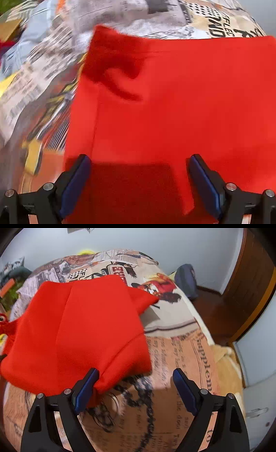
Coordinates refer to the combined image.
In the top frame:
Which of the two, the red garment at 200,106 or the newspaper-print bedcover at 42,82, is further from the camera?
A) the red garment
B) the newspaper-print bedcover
B

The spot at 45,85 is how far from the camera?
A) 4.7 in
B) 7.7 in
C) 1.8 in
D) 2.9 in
B

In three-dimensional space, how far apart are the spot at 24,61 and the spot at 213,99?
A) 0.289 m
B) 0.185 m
A

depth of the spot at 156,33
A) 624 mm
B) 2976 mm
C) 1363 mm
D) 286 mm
D

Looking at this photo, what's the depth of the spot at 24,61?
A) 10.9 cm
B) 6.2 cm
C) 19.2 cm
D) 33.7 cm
C

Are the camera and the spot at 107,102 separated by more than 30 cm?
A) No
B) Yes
A

